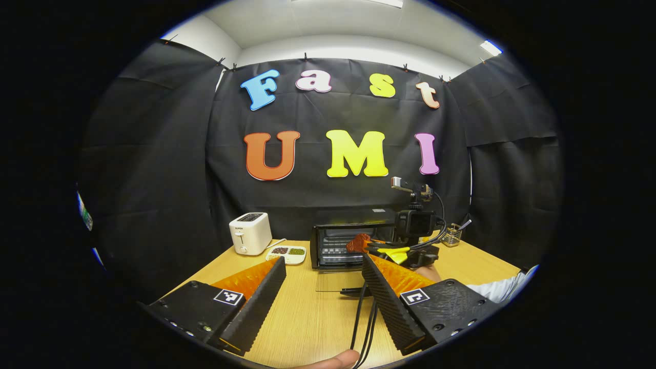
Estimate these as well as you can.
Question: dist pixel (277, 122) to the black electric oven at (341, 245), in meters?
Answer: Approximately 0.780 meters.

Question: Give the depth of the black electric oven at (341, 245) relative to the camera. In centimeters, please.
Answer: Approximately 61.1 centimeters.

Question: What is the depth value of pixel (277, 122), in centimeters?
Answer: Pixel (277, 122) sits about 81.8 centimeters away.

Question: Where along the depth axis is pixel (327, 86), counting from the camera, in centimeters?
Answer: The depth is 82.4 centimeters.

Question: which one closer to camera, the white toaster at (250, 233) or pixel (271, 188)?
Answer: I'd say the white toaster at (250, 233).

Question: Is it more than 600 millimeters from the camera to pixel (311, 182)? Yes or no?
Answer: Yes.

